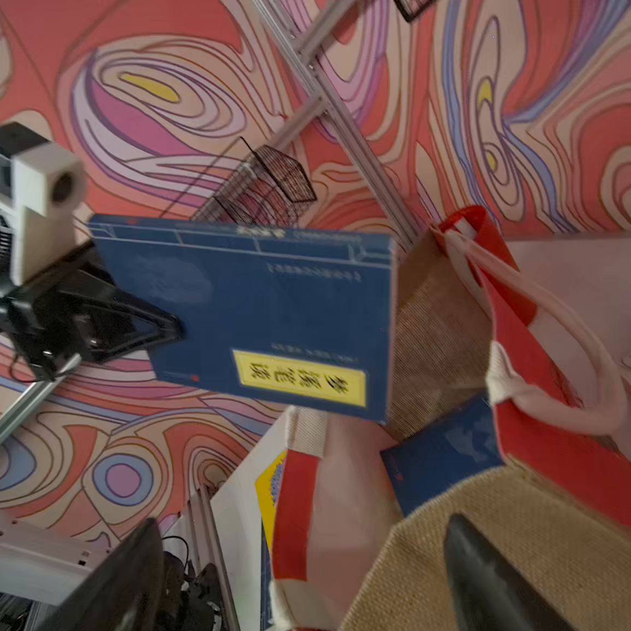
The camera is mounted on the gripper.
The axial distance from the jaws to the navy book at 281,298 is 14 centimetres.
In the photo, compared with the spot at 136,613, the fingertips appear higher.
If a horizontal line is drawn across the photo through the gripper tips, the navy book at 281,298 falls above it.
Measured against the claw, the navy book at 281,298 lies left.
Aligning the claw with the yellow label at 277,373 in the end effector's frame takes 2 centimetres left and 5 centimetres down.
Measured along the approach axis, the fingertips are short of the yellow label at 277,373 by 15 centimetres.
